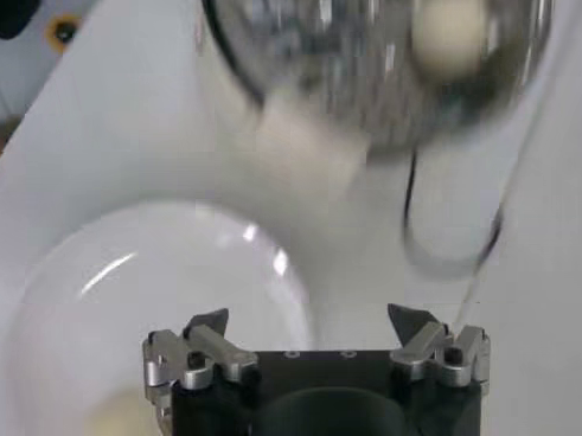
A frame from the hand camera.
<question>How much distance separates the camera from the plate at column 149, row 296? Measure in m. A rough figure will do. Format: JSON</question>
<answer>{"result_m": 0.43}</answer>
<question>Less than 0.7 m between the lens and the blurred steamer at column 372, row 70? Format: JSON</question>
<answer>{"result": true}</answer>
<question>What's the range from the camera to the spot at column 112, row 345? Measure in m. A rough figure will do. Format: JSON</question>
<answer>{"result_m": 0.41}</answer>
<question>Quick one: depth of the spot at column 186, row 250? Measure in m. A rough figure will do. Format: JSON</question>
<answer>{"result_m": 0.43}</answer>
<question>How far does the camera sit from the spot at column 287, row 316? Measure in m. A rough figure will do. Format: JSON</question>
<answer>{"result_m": 0.46}</answer>
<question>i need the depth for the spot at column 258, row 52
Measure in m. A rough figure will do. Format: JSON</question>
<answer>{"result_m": 0.33}</answer>
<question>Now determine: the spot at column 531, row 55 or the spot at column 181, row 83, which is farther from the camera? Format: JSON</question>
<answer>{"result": "spot at column 181, row 83"}</answer>
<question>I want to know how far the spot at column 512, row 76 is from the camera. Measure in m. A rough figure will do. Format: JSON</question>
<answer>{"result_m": 0.34}</answer>
